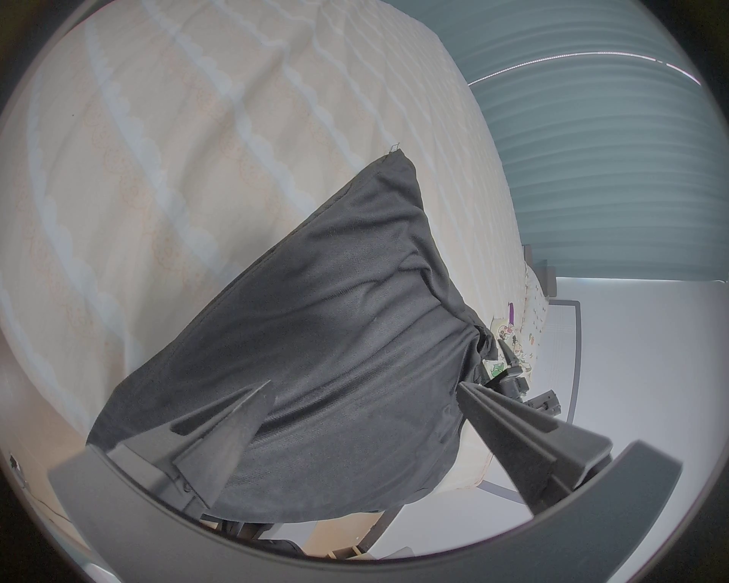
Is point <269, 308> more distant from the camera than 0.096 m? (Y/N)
Y
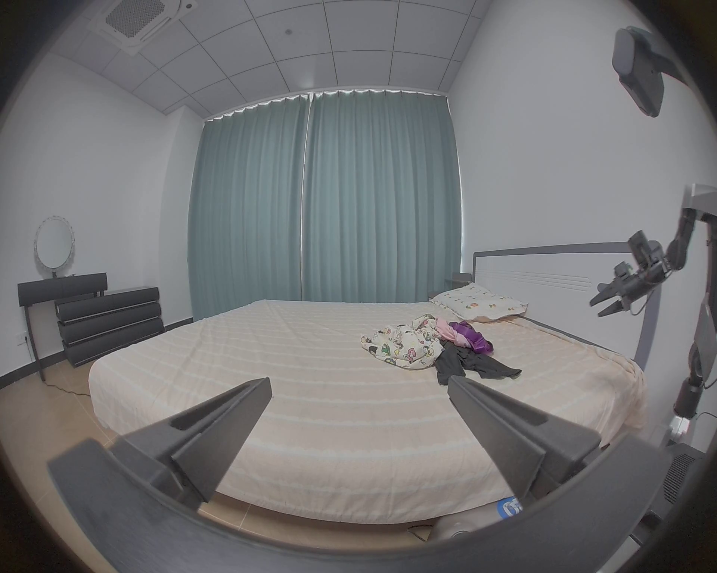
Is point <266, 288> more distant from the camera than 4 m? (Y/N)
N
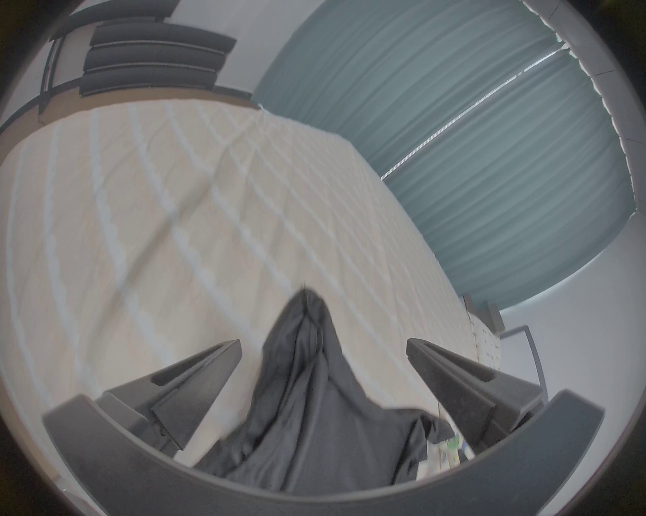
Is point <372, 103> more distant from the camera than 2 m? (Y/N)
N
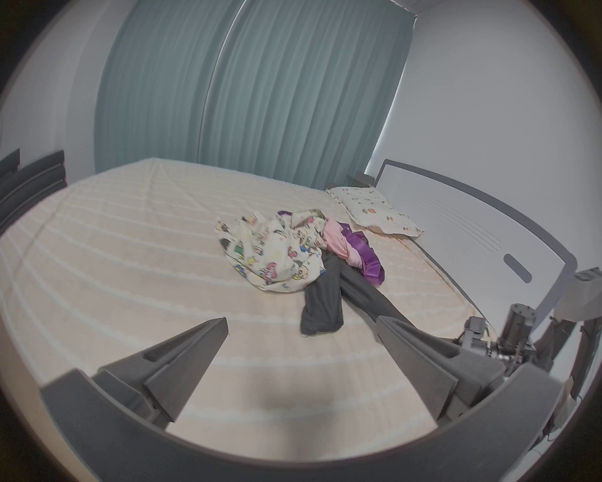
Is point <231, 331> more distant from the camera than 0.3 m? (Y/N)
N
